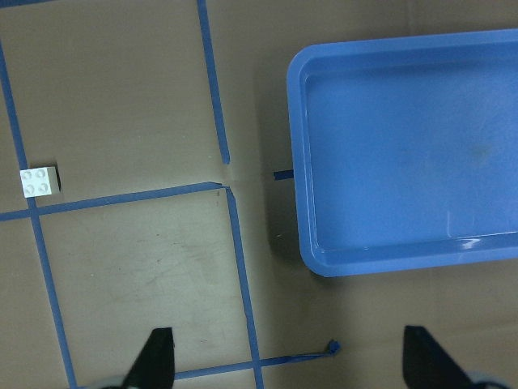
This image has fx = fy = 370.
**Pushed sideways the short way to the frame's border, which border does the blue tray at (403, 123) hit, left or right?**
right

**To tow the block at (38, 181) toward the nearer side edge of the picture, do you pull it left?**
yes

